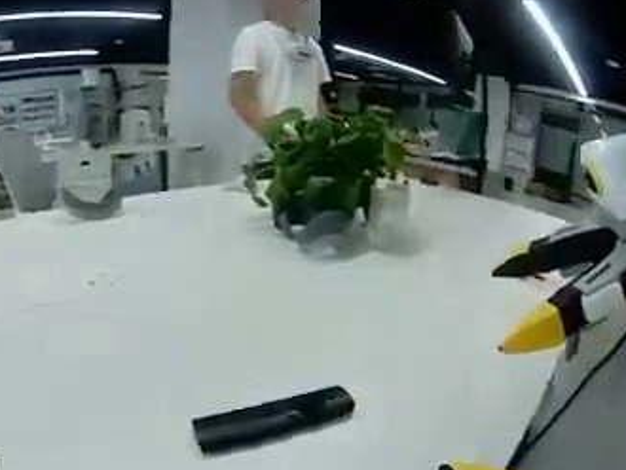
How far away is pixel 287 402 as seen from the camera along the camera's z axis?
346mm

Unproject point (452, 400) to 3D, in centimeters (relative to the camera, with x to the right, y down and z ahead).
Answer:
(15.5, 16.9, 38.5)

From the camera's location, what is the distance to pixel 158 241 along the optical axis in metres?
0.77

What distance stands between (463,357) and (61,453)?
454mm

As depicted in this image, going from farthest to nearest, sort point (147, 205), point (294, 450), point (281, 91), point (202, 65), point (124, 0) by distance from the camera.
point (124, 0)
point (202, 65)
point (281, 91)
point (147, 205)
point (294, 450)

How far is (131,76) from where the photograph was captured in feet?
14.72

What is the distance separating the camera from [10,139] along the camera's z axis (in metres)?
1.27

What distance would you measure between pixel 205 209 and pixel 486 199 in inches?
44.27

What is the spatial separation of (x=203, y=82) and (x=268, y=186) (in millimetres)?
2445

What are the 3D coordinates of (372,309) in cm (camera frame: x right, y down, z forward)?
(8.8, 10.6, 57.0)

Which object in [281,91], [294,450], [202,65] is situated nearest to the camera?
[294,450]

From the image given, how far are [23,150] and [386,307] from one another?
1584 mm

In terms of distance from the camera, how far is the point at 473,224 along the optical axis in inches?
44.04

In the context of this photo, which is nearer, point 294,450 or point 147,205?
point 294,450

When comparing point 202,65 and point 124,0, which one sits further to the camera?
point 124,0

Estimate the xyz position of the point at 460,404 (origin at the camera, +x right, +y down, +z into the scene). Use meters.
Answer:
(0.163, 0.171, 0.378)

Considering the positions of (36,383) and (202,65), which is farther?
(202,65)

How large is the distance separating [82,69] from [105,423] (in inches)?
213.43

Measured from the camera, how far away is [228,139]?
2827mm

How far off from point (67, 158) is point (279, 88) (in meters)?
1.61

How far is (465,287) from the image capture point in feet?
2.23

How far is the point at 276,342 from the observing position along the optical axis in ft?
1.53

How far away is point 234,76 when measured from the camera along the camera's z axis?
1549 millimetres
